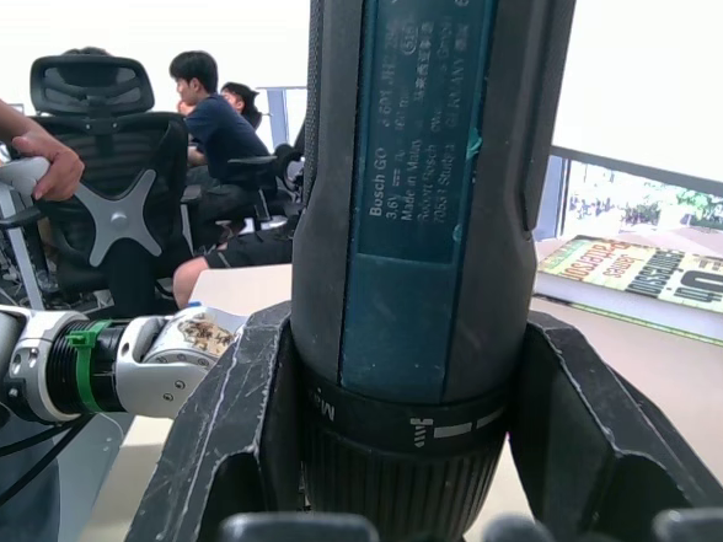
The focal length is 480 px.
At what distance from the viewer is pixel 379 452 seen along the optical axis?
72 millimetres

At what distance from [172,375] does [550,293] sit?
0.427m

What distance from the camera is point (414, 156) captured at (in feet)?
0.198

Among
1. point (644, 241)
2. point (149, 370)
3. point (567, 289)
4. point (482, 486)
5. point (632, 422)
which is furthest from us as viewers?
point (644, 241)

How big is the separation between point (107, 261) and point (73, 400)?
1.200 m

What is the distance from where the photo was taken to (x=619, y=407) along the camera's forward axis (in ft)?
0.201

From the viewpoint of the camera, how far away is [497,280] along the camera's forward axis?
0.215 feet

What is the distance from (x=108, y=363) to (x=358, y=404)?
259 millimetres

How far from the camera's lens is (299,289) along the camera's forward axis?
7.2cm

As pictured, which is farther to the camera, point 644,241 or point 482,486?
point 644,241

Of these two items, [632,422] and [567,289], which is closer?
[632,422]

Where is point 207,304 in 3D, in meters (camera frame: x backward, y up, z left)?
(-0.572, -0.039, 0.181)

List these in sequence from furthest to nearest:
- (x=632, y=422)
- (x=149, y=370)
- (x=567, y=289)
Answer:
(x=567, y=289)
(x=149, y=370)
(x=632, y=422)

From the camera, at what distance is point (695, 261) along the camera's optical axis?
1.836 feet

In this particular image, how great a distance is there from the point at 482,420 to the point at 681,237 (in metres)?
0.794

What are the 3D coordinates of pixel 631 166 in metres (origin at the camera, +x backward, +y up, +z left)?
(-1.086, 0.238, -0.614)

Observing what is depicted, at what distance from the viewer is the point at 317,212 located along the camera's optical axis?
2.61 inches

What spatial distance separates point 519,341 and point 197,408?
0.047 m

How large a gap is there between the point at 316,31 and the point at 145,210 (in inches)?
54.97

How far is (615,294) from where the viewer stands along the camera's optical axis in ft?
1.648

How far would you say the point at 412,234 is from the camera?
2.45 inches

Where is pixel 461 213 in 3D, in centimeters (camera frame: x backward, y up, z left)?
(-6.1, 0.7, -1.3)

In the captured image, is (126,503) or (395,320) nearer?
(395,320)
